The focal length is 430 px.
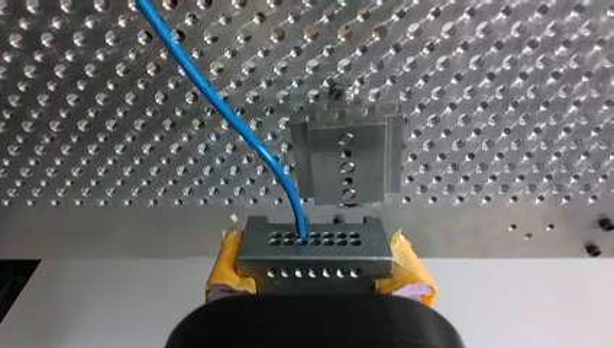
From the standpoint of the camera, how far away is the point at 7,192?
34.8 centimetres

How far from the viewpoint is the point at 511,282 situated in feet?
1.553

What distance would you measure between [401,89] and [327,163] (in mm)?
126

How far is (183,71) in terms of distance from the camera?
0.916 feet

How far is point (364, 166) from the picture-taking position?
18.0 cm

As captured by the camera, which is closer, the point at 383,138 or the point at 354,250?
the point at 354,250

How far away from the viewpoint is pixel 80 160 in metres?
0.326

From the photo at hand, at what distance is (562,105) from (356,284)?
233mm

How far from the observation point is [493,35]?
25.8cm

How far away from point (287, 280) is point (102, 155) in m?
0.249

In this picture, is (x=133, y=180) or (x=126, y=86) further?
(x=133, y=180)

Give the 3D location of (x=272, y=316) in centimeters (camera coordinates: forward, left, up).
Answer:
(8.6, 0.7, -2.6)

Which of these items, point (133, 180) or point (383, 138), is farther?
point (133, 180)

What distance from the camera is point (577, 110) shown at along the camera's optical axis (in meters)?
0.287

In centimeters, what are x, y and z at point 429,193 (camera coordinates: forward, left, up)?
(33.6, -9.3, -0.6)

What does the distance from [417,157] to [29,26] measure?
0.263 meters

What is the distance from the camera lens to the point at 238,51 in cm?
26.9

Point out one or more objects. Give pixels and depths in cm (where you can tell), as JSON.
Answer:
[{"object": "fixture", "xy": [346, 164], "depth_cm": 18.1}, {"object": "blue cable", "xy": [215, 97]}, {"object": "grey connector", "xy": [312, 245], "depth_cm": 13.0}]
